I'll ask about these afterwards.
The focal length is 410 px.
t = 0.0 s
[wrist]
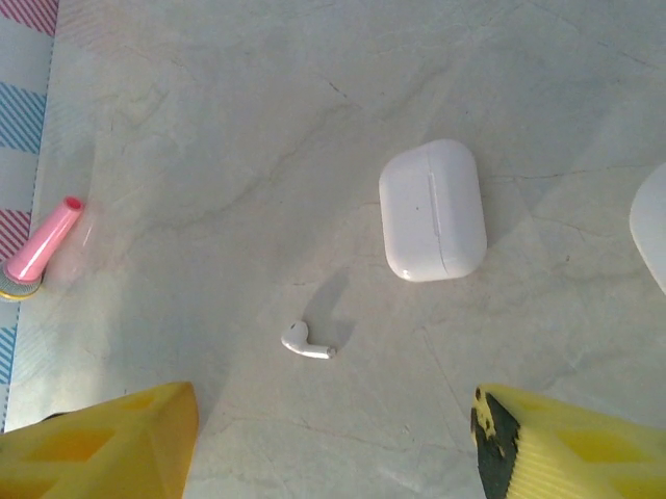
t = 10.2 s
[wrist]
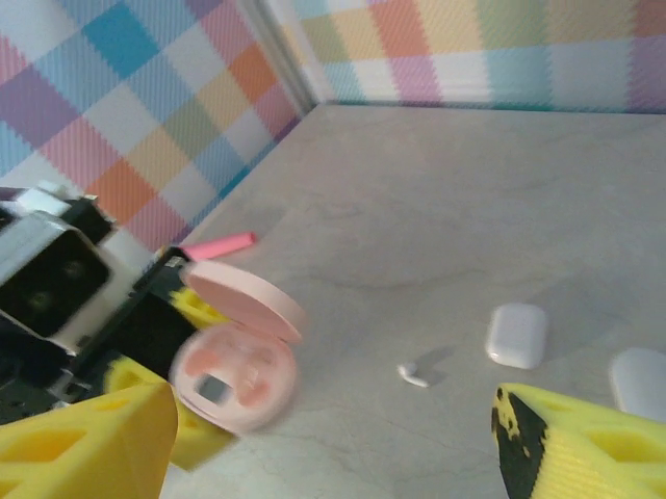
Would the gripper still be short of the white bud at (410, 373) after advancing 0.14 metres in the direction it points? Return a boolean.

true

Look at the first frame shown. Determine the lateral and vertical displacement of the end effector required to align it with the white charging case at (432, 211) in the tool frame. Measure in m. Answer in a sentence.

Slide 0.041 metres right and 0.013 metres up.

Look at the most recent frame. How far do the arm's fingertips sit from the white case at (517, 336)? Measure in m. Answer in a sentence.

Distance is 0.304 metres.

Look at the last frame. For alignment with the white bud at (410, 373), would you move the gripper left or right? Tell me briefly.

Going by the photo, right.

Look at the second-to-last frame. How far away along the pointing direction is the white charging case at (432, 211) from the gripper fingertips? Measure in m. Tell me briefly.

0.090 metres forward.

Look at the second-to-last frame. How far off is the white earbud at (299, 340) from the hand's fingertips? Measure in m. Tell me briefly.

Estimated at 0.135 metres.

